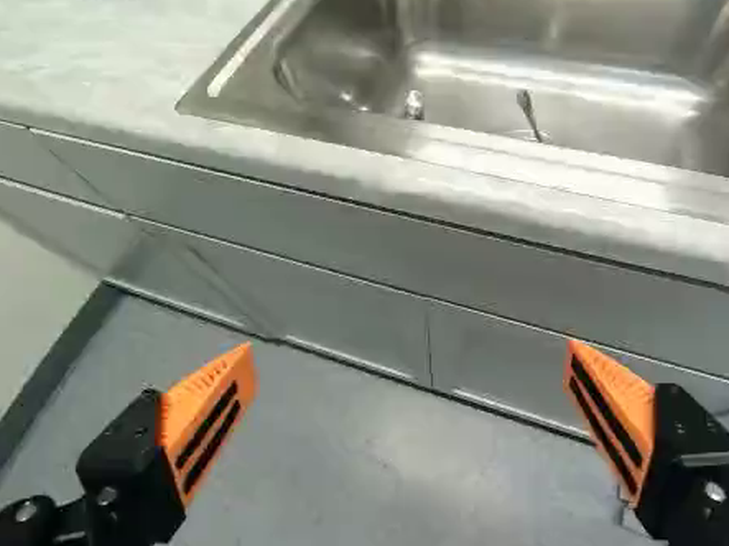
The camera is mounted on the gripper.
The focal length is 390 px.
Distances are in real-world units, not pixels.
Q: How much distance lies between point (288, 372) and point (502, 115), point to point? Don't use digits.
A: Eight hundred forty-four millimetres
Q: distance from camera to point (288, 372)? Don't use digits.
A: One thousand one hundred seven millimetres
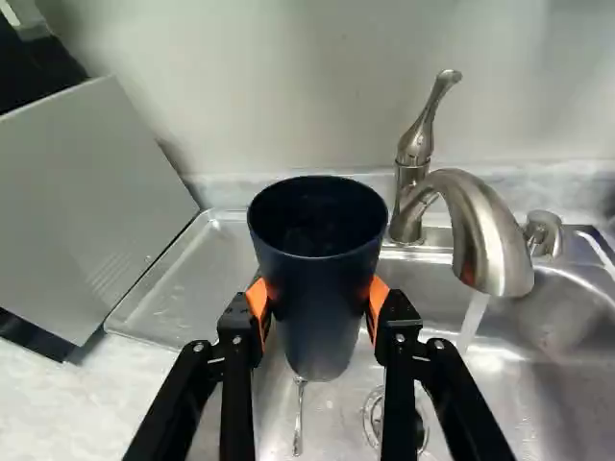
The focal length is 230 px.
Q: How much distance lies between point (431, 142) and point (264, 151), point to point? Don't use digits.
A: Three hundred thirty-one millimetres
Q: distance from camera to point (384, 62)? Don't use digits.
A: Three hundred thirty-eight millimetres
